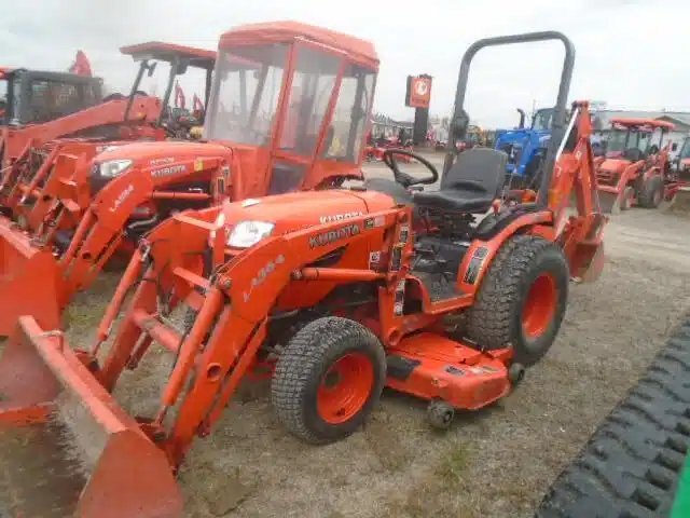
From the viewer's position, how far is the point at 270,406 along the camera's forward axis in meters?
3.47

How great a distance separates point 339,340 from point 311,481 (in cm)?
64

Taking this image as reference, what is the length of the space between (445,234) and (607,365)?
1.45 meters

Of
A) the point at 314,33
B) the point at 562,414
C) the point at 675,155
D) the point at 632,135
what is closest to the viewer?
the point at 562,414

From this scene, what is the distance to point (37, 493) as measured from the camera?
7.48 feet

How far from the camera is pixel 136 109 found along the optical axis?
8336mm

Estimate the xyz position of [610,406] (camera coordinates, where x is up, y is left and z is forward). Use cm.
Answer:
(-87, -158, 366)

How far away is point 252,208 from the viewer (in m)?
3.14

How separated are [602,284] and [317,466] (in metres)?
4.60

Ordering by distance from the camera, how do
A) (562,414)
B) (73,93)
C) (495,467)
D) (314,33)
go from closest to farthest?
(495,467) < (562,414) < (314,33) < (73,93)

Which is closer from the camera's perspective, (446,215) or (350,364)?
(350,364)

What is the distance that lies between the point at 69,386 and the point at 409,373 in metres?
1.72

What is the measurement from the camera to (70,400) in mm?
2555

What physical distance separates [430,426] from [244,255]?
1438 millimetres

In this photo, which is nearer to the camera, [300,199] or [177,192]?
[300,199]

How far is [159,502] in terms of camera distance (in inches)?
86.5

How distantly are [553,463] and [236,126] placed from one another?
4078 mm

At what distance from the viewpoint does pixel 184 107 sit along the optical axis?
26.8 feet

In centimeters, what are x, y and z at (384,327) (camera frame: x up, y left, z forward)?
(-38, -22, 340)

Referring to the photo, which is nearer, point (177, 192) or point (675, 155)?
point (177, 192)

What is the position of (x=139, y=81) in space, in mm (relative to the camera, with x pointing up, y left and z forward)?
(2181, 2526, 7582)

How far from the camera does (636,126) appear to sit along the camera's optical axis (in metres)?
14.9

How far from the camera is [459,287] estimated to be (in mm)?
3812
